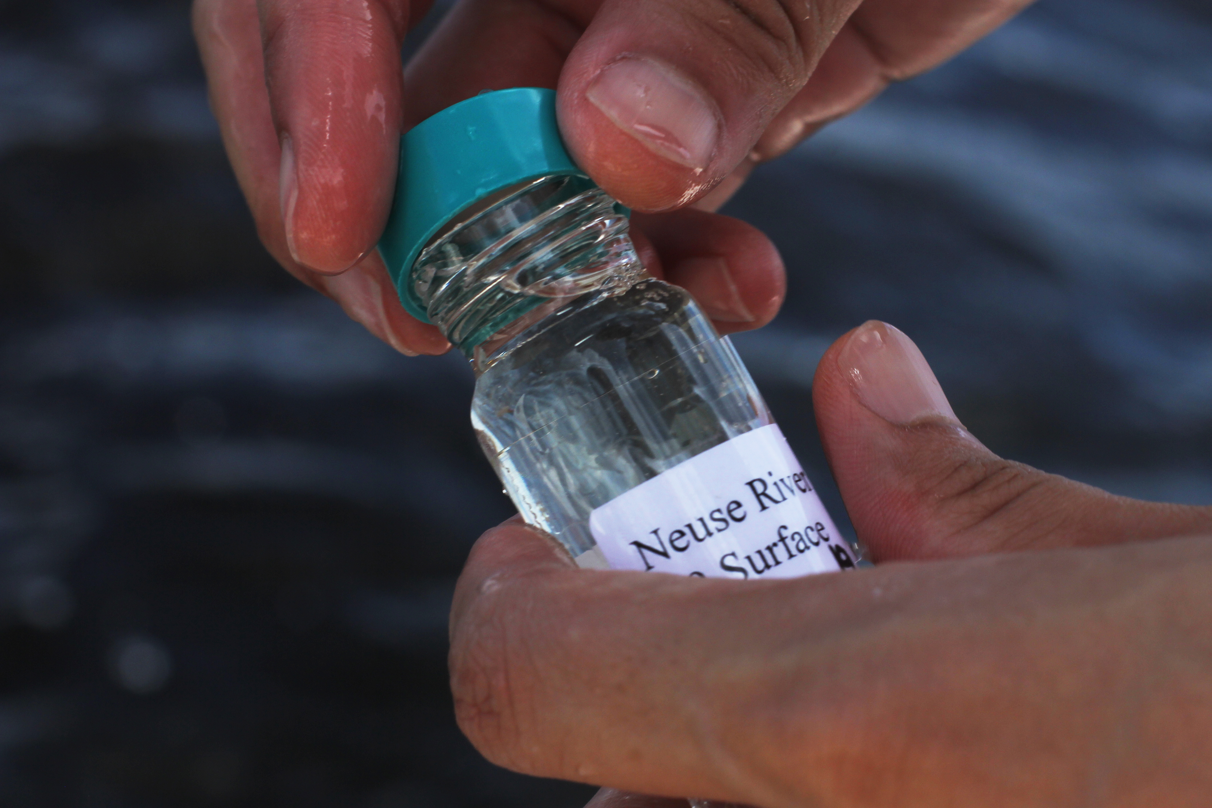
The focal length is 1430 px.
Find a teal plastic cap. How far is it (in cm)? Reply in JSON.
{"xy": [468, 170], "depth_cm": 13.3}
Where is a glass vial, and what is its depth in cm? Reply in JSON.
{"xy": [613, 394], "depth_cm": 14.2}
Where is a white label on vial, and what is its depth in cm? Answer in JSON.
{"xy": [725, 516], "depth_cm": 13.0}
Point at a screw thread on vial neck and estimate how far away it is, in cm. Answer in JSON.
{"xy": [522, 258], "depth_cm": 14.3}
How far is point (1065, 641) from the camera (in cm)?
10.2
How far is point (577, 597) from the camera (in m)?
0.12
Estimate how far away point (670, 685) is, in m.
0.11
